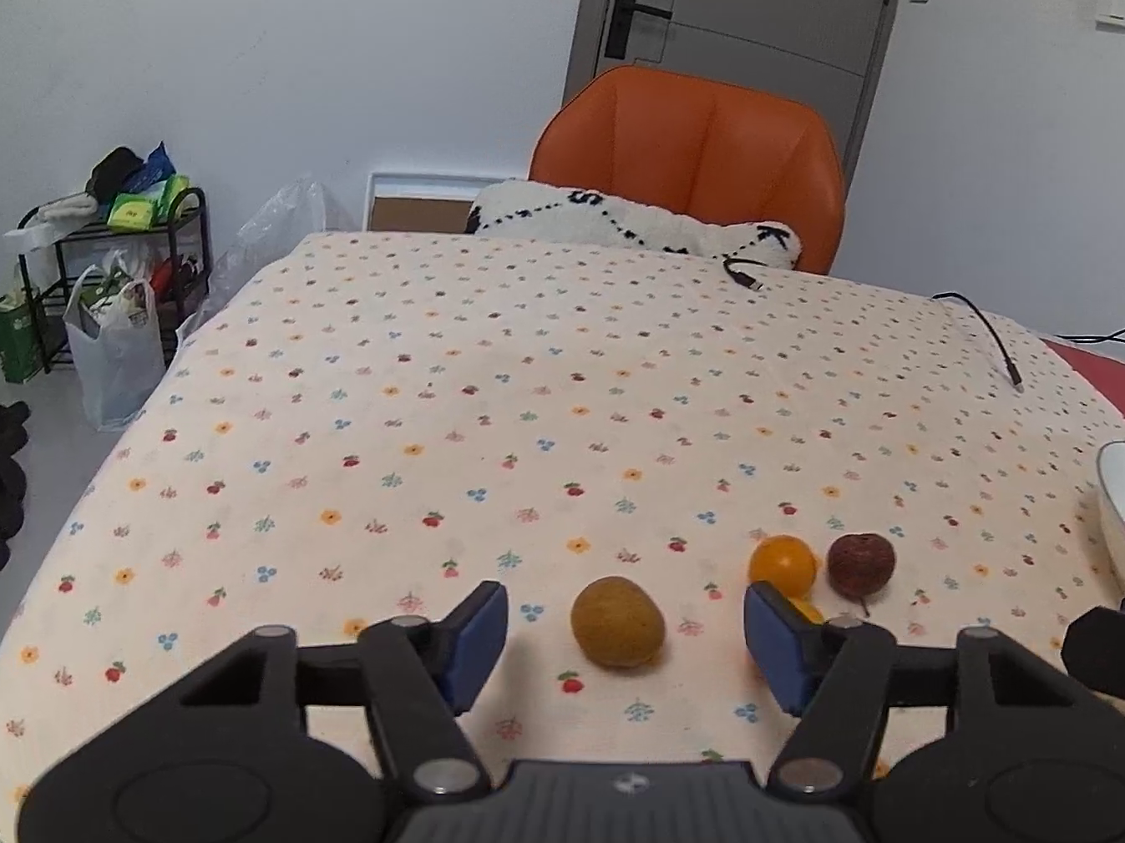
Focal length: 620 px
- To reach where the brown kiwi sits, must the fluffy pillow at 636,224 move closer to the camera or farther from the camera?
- closer
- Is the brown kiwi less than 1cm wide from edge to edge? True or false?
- false
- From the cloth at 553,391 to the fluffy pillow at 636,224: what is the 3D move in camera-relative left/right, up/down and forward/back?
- right 4.4cm, then up 28.5cm, then forward 53.5cm
